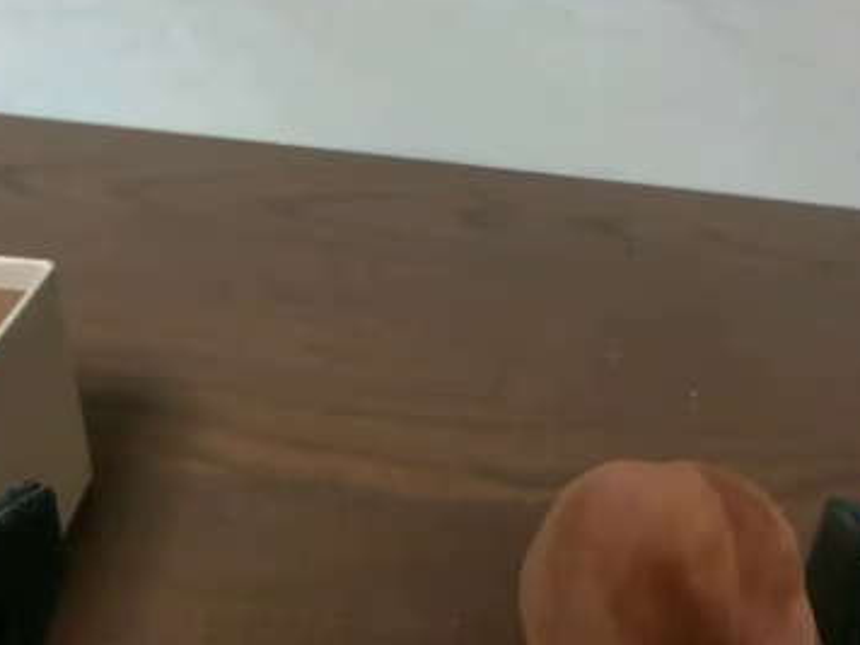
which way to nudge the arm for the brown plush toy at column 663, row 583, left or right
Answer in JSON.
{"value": "right"}
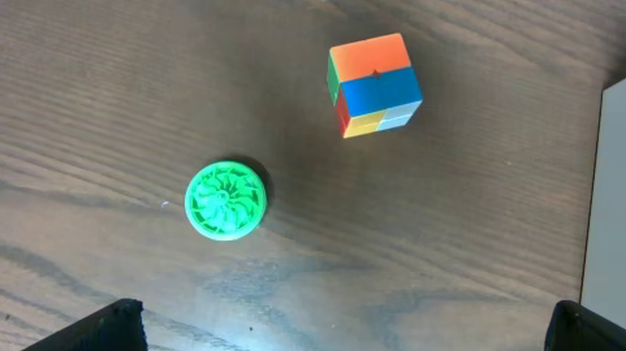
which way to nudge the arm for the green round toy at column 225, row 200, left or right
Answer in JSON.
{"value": "left"}
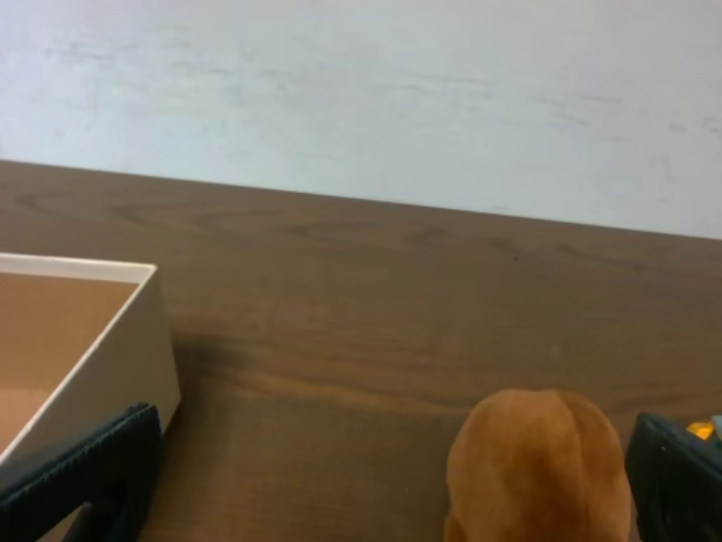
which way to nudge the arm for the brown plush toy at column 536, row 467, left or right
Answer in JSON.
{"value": "right"}
